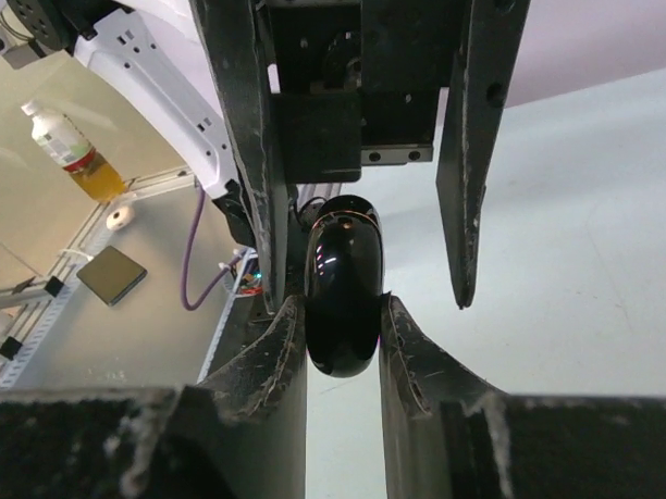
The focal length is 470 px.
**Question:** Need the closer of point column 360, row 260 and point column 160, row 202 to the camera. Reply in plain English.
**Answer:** I'd say point column 360, row 260.

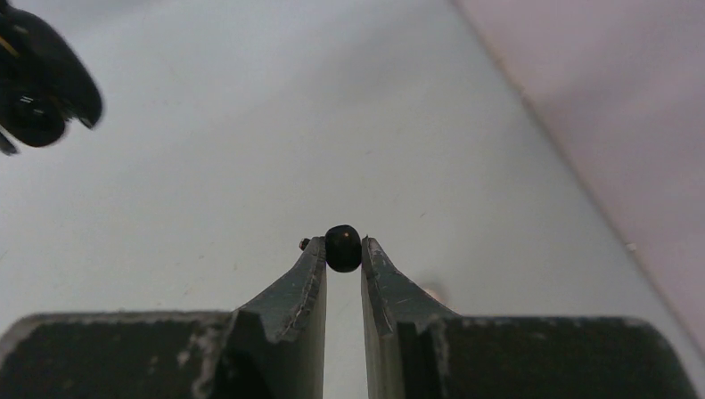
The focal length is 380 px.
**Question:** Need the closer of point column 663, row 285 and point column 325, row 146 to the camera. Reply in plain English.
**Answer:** I'd say point column 325, row 146.

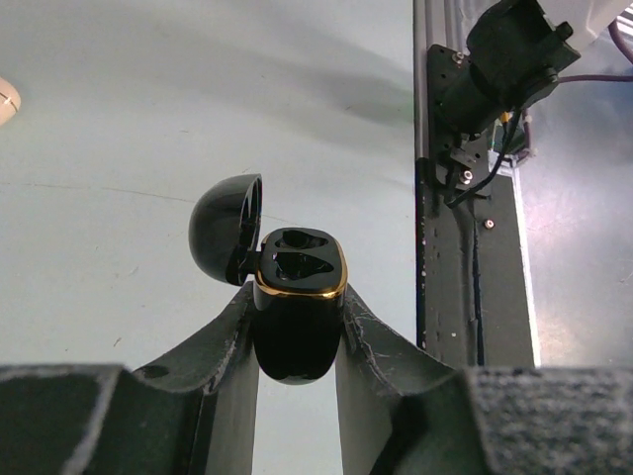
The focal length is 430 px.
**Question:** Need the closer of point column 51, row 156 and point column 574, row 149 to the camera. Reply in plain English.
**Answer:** I'd say point column 51, row 156.

